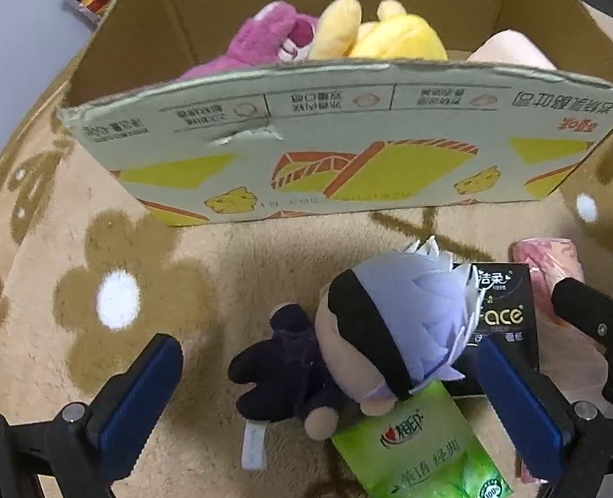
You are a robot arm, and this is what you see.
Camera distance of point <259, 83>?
Approximately 9.4 centimetres.
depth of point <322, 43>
Approximately 10.6 centimetres.
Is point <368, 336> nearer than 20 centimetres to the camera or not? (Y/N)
Y
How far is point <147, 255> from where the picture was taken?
Close to 19.2 centimetres.
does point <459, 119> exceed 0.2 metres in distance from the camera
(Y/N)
N
